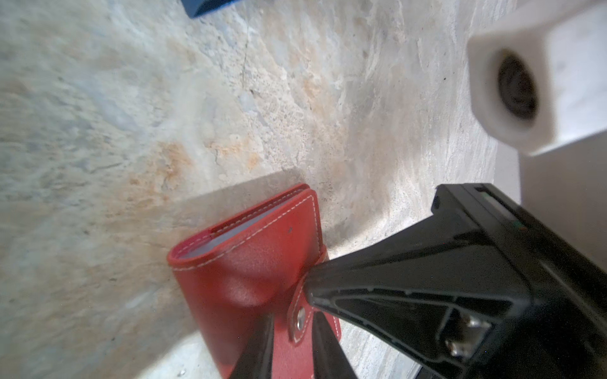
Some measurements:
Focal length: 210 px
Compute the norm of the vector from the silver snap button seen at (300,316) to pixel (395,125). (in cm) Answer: around 15.2 centimetres
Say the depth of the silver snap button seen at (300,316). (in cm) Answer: around 11.1 centimetres
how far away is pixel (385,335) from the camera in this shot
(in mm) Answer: around 107 millimetres
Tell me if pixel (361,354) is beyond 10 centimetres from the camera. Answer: yes
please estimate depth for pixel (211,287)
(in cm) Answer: around 8.0 centimetres
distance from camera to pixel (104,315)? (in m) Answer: around 0.073 metres
